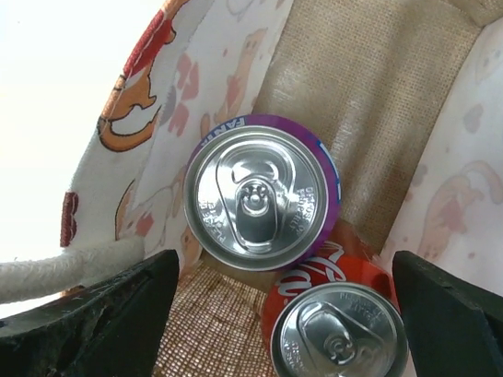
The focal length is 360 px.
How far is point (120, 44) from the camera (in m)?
0.236
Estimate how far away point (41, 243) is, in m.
0.255
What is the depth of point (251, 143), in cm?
13.0
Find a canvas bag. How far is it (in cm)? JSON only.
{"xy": [365, 64], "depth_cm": 23.4}
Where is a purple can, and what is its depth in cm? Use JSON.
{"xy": [263, 181], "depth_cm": 13.1}
